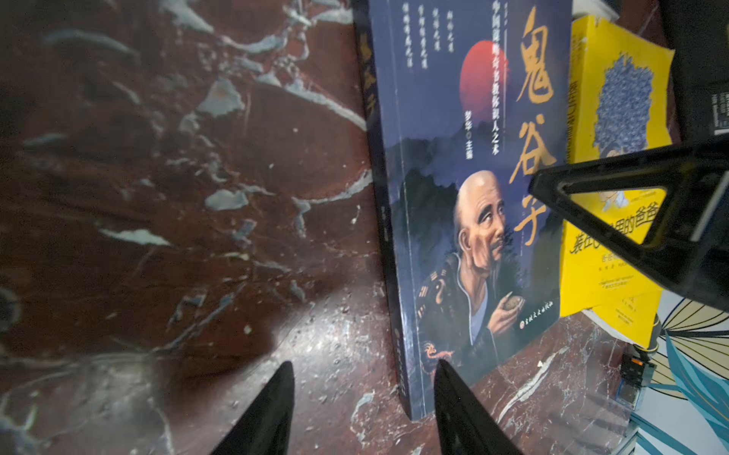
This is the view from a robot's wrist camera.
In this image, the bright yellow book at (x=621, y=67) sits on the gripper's right.
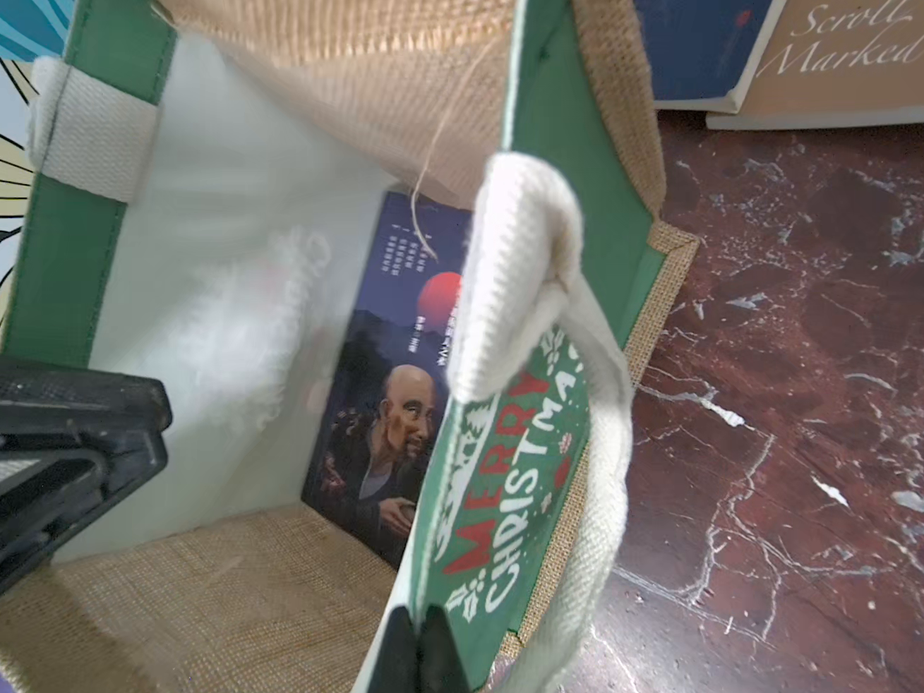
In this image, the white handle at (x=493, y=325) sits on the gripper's right.
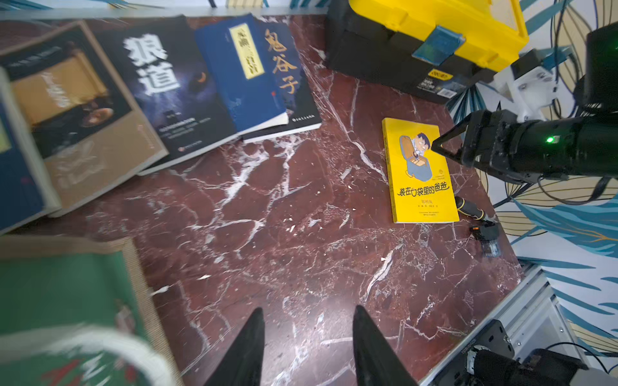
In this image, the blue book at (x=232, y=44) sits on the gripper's left.
